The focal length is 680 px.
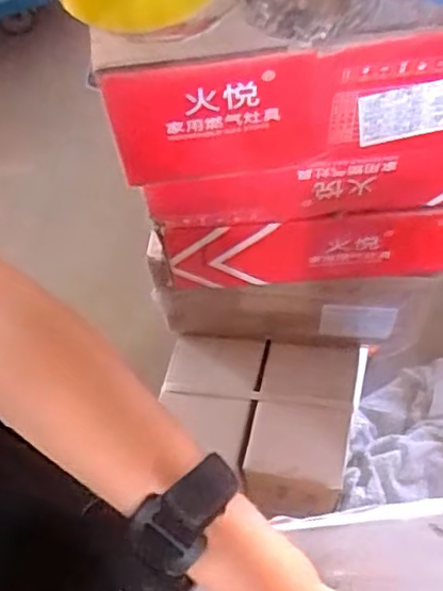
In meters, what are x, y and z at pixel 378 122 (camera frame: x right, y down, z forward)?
(0.127, -0.140, 0.536)

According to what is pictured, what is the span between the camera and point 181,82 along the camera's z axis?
47.4 centimetres

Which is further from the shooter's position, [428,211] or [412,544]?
[428,211]

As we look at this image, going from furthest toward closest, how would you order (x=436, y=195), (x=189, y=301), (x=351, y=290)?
(x=189, y=301) → (x=351, y=290) → (x=436, y=195)

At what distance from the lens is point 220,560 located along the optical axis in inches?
12.61

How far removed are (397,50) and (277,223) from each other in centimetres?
27.2

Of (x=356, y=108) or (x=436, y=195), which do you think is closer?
(x=356, y=108)

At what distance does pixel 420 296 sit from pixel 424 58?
458 millimetres

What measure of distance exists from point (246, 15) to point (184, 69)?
0.059 m

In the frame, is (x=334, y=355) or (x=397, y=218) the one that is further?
(x=334, y=355)

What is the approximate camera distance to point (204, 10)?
48.2 centimetres

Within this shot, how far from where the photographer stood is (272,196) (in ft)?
2.217

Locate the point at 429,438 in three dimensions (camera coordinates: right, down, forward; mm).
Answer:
(396, 270, 1273)

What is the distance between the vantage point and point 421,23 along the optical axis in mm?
462

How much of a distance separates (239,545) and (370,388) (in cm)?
109.6

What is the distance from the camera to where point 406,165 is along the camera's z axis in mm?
636

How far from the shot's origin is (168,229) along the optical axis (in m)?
0.716

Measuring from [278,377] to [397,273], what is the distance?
0.853 ft

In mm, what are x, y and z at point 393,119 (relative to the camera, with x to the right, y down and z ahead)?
(139, -142, 534)

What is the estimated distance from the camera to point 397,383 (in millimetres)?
1364

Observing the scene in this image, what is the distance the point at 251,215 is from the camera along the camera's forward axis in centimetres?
69.7

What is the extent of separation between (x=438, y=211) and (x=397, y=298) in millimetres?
191

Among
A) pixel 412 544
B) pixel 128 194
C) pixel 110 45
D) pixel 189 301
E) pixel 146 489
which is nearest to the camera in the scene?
pixel 146 489
